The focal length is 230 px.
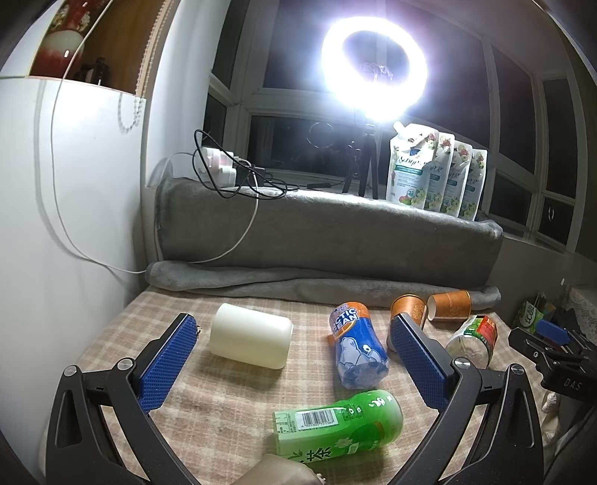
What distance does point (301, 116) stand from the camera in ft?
3.380

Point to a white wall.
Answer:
(70, 222)

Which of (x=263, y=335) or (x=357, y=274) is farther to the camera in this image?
(x=357, y=274)

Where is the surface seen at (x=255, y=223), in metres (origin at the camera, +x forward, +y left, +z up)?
(0.423, 0.071, 0.046)

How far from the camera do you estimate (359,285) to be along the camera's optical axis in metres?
0.429

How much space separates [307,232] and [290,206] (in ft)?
0.188

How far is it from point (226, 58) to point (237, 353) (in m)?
1.183

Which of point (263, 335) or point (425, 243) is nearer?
point (263, 335)

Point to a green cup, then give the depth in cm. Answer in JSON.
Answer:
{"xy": [337, 425], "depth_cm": 15.0}

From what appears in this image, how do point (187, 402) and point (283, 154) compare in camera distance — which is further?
point (283, 154)

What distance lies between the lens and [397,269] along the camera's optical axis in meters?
0.450

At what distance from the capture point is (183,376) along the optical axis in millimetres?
229

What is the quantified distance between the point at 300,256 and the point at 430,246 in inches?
11.13

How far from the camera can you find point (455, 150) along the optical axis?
485 millimetres

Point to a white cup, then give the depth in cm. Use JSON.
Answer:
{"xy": [250, 334], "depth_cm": 25.4}

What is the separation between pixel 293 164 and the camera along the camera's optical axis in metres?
1.163

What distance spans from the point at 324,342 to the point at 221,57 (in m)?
1.168

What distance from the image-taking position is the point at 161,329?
0.987 feet

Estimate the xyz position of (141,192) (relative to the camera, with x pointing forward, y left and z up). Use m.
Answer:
(0.414, 0.335, 0.122)

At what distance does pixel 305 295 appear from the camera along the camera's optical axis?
43.0cm
